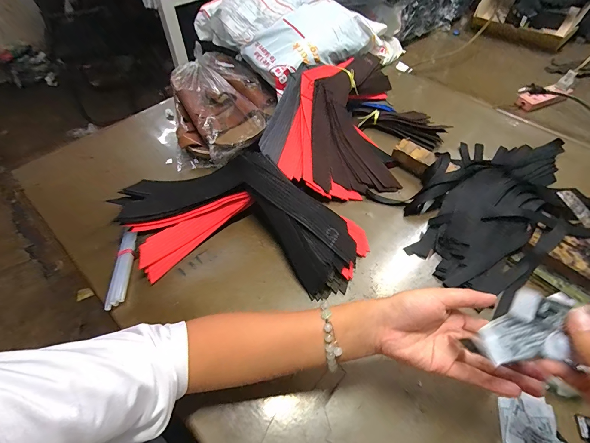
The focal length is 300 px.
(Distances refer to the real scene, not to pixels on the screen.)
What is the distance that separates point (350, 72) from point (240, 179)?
0.30m

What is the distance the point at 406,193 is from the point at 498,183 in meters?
0.14

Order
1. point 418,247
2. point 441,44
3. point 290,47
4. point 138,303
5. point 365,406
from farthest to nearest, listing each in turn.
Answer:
1. point 441,44
2. point 290,47
3. point 418,247
4. point 138,303
5. point 365,406

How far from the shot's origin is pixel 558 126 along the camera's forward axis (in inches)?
27.54

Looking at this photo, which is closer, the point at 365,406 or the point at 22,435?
the point at 22,435

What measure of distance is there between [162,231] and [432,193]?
0.44 meters

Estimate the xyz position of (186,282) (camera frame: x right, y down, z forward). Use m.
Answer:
(-0.162, 0.091, 0.450)

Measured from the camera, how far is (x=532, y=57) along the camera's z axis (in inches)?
34.90

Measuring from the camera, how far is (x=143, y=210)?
46.5cm

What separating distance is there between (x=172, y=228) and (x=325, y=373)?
303mm

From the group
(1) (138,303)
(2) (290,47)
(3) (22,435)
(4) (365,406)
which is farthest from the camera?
(2) (290,47)

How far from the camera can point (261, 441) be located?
0.33 meters

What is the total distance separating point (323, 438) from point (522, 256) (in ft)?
1.23

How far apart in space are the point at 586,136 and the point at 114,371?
0.96 metres

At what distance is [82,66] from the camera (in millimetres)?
1970

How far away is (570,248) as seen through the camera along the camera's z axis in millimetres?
433

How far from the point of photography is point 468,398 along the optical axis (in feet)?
1.16

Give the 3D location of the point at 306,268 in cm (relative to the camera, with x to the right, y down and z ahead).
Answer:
(1.6, 6.7, 43.4)

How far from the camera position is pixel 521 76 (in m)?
0.92

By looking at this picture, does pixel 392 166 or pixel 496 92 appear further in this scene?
pixel 496 92

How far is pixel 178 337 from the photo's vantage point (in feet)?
0.99

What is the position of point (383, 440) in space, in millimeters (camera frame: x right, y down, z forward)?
(97, 241, 333)
